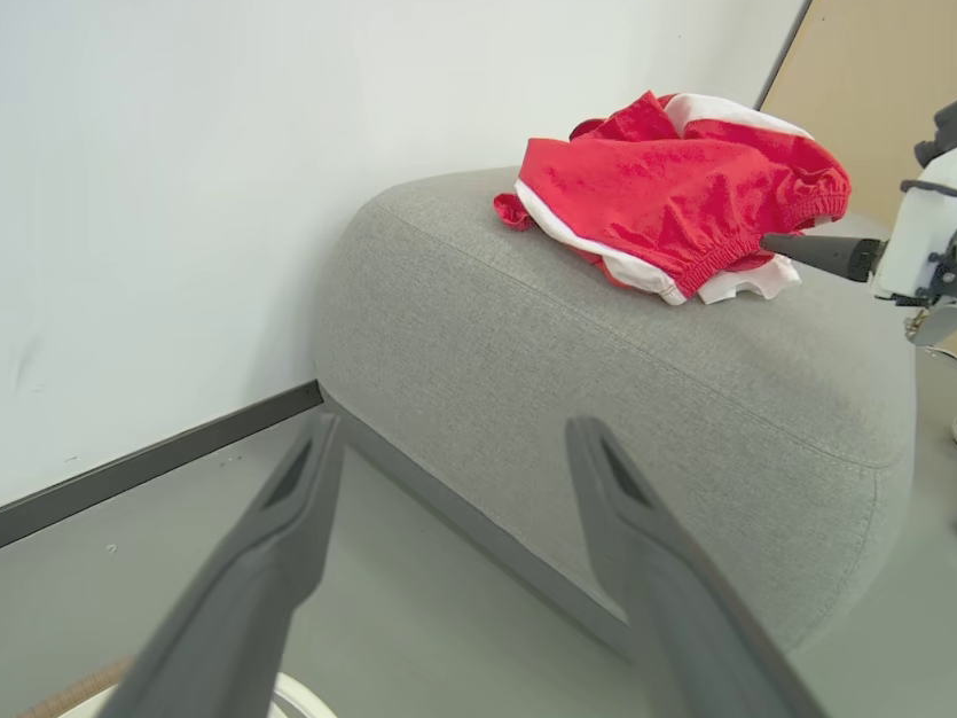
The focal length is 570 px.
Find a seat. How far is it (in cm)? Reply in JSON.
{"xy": [649, 369], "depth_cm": 41.5}
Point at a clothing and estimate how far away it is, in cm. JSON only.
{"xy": [672, 185], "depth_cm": 43.3}
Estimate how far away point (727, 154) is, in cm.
42.8
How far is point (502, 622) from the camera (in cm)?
57.6
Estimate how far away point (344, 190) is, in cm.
60.4
